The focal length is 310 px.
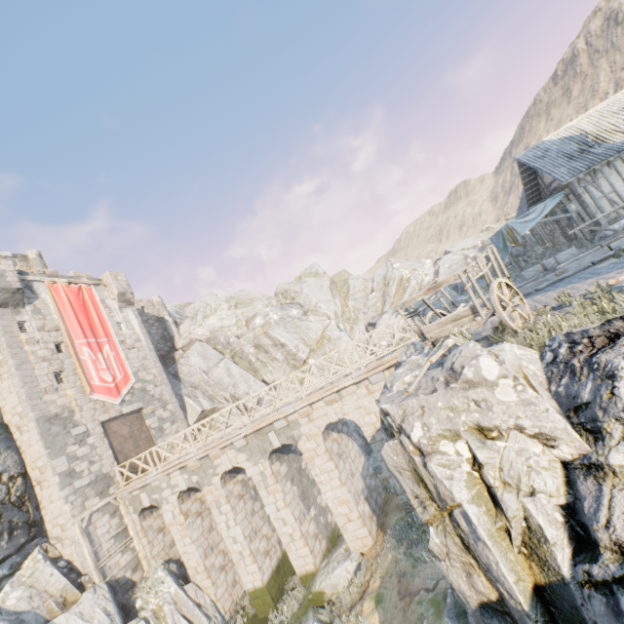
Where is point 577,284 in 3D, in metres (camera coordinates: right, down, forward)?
(6.92, -0.72, 8.12)

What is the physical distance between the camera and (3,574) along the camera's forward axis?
13.5 m

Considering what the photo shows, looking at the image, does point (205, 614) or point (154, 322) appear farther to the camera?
point (154, 322)

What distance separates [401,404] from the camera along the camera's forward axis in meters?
4.69

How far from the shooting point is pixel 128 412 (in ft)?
67.4

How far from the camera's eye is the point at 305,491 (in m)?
16.0

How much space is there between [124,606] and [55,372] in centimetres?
1233

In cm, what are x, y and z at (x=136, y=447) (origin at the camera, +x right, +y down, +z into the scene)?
(-1117, 862, 1991)

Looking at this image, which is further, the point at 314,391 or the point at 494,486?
the point at 314,391

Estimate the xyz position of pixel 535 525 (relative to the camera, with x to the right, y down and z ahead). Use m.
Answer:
(2.16, 2.06, 3.02)

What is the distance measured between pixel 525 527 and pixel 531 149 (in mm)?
22116

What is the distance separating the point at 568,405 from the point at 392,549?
439 inches

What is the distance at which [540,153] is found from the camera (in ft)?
58.7

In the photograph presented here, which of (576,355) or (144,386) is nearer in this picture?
(576,355)

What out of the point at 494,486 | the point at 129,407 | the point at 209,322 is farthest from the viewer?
the point at 209,322

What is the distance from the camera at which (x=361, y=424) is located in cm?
1319

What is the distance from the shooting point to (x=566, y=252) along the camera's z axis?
504 inches

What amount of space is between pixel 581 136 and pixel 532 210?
4.74 metres

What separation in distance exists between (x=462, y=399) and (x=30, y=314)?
2328cm

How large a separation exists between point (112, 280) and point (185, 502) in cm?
1697

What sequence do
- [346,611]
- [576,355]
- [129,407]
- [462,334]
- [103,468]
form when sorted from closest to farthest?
[576,355], [462,334], [346,611], [103,468], [129,407]

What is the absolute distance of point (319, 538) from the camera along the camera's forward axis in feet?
49.5

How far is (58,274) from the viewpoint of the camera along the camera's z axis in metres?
21.0
